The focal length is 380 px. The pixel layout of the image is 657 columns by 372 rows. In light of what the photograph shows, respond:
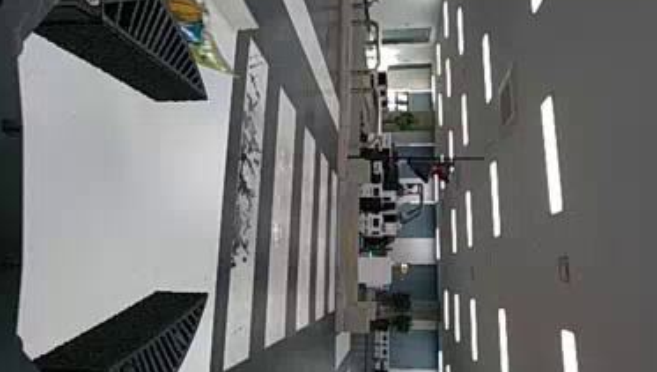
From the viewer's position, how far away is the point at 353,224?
7572mm

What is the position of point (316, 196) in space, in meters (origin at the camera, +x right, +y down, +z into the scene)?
(-0.153, 0.139, 4.937)

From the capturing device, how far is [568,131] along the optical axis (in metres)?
3.66

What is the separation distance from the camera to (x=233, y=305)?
2459 millimetres

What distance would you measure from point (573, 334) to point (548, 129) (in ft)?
6.88

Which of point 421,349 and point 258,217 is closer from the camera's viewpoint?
point 258,217

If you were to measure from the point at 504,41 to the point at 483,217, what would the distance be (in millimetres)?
3176

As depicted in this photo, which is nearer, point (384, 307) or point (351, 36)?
point (351, 36)

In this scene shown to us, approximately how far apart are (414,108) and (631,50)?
1158.6 centimetres

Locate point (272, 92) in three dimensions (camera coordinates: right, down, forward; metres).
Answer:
(-0.475, -0.792, 3.288)

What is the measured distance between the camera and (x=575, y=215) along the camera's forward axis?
345.8cm

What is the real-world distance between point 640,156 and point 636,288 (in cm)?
91.6

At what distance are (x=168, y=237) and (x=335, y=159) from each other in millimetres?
5958

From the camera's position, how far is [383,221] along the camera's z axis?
9511 mm

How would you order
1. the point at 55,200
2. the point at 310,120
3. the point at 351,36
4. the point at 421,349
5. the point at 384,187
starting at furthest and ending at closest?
1. the point at 421,349
2. the point at 384,187
3. the point at 351,36
4. the point at 310,120
5. the point at 55,200

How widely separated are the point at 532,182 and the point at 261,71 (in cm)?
351.7

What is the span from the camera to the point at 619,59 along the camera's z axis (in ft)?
9.18

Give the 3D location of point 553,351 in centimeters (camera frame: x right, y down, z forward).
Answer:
(239.2, 175.9, 390.2)

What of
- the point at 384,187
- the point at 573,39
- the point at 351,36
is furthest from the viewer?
the point at 384,187

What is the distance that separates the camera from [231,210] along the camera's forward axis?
2.46 m

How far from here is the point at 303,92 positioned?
14.326 feet

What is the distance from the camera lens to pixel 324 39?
5714mm

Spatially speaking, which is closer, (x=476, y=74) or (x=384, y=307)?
(x=476, y=74)
